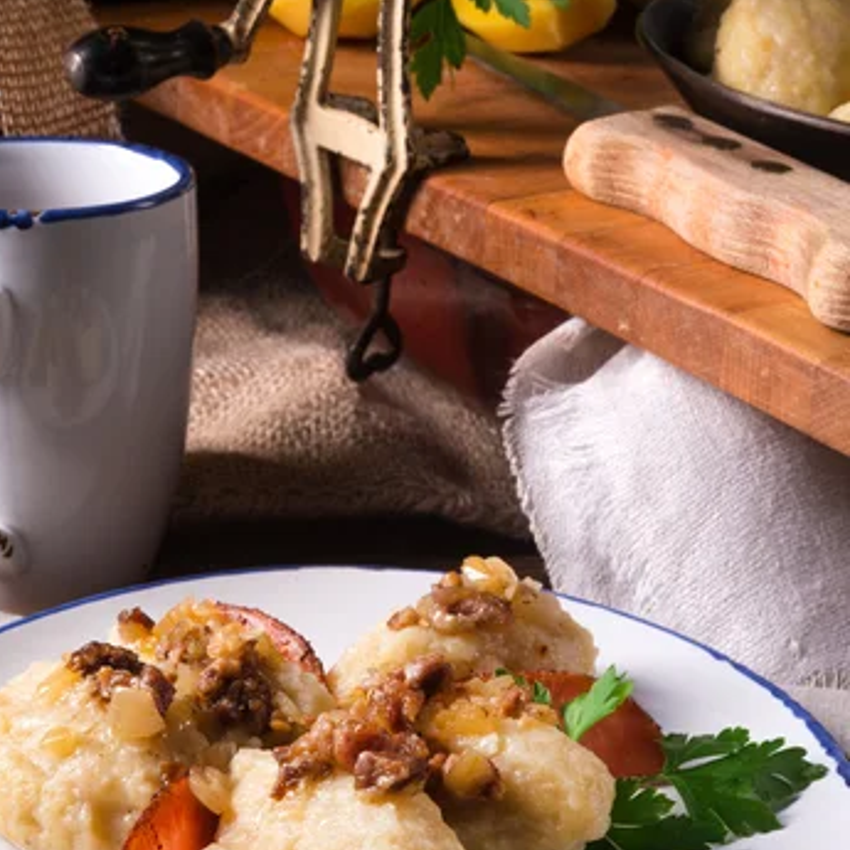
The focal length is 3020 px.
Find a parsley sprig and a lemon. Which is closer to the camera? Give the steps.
Parsley sprig: pixel (693, 806), depth ≈ 67.0 cm
Lemon: pixel (543, 16), depth ≈ 110.1 cm
Depths: 67.0 < 110.1
Answer: parsley sprig
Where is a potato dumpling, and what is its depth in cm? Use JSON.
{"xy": [126, 728], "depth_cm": 65.9}
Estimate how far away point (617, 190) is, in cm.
90.8
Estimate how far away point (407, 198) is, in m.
0.955
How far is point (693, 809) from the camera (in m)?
0.670
